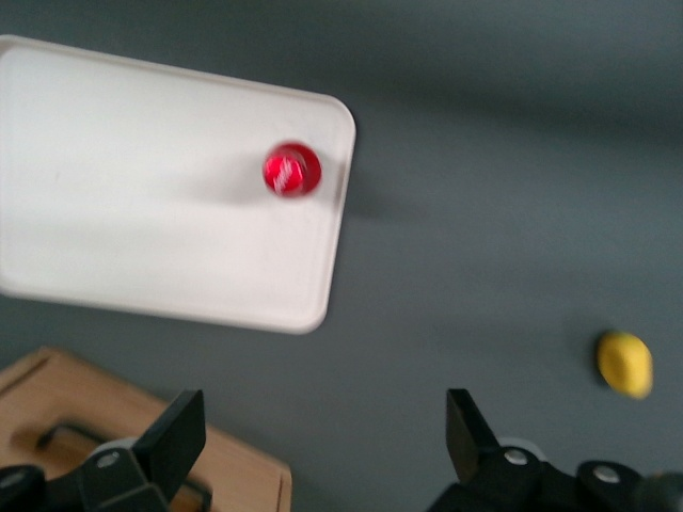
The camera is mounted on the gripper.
How far into the scene is the spot at pixel 4,384, counting from the camera?
A: 406 millimetres B: 569 millimetres
Answer:
A
How far is the spot at pixel 14,300 from the spot at pixel 416,96?
A: 342 millimetres B: 509 millimetres C: 154 millimetres D: 229 millimetres
Answer:
B
Do you think the spot at pixel 509,17 or the spot at pixel 449,473 is closer to the camera?
A: the spot at pixel 509,17 B: the spot at pixel 449,473
Answer:
A
Estimate the distance from the camera to the spot at pixel 59,225.
A: 899 millimetres B: 225 millimetres C: 450 millimetres D: 1800 millimetres
Answer:
C
Determine whether the spot at pixel 637,324 is positioned at a distance of less than 700 millimetres from the camera.
A: No B: Yes
Answer:
B
The spot at pixel 14,300 closer than 200 millimetres to the lens?
A: No B: Yes
Answer:
A
